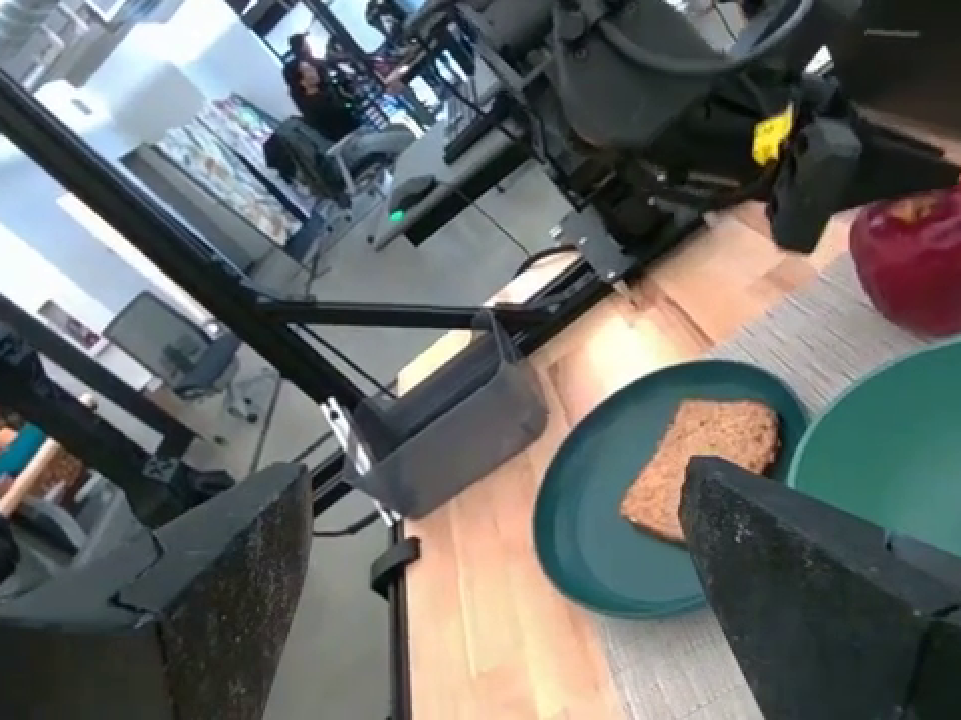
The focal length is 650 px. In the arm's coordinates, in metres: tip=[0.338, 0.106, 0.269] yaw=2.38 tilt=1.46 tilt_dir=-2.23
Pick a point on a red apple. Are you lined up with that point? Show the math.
Red apple: at (927, 254)
Going straight down, the gripper lands: below the image
Offset right in the image ≈ 0.158 m
Offset up in the image ≈ 0.249 m
Image right, in the arm's axes = (cos(yaw), sin(yaw)) = (cos(2.38), sin(2.38)) = (-0.724, 0.690)
Image up, in the arm's axes = (-sin(yaw), cos(yaw)) = (-0.690, -0.724)
Move = offset right * image right + offset up * image up = 0.158 * (-0.724, 0.690) + 0.249 * (-0.690, -0.724) = (-0.286, -0.071) m
Goal = tip + move = (0.338, 0.106) + (-0.286, -0.071) = (0.052, 0.035) m
Distance to move = sqrt((-0.286)^2 + (-0.071)^2) = 0.295 m
Lined up (within 0.02 m)? 0.295 >= 0.02, so no
